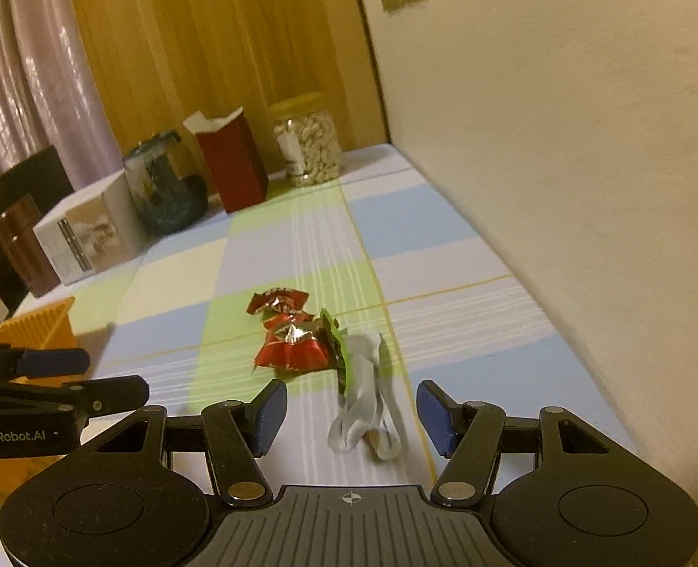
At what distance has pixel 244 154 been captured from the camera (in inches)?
19.55

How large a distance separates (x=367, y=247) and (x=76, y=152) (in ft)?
5.378

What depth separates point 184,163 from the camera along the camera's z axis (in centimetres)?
52.1

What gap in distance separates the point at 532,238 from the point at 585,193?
3.27 inches

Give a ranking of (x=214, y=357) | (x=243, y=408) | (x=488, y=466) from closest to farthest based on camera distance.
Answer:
(x=488, y=466) < (x=243, y=408) < (x=214, y=357)

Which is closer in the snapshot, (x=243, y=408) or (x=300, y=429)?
(x=243, y=408)

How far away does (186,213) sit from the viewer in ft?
1.772

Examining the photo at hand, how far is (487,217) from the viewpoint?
32.9 centimetres

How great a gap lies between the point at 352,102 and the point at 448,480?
25.70 inches

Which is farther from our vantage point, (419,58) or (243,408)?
(419,58)

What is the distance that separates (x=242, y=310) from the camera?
1.120 ft

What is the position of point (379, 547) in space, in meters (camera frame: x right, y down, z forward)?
(0.005, 0.039, 0.043)

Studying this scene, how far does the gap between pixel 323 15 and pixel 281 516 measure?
0.670m

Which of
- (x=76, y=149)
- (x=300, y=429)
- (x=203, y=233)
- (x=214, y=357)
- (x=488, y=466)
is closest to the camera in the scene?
(x=488, y=466)

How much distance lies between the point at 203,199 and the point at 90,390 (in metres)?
0.488

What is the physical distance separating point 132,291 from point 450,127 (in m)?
0.461

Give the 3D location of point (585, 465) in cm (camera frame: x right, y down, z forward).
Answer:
(4.9, 3.7, 5.5)

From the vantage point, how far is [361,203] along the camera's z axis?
466 mm

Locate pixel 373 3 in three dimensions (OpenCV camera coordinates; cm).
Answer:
(3.7, -43.9, 43.1)

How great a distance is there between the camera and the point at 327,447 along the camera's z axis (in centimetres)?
20.6

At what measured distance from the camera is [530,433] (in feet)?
0.249

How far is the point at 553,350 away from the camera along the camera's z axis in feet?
0.722

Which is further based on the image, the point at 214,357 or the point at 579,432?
the point at 214,357
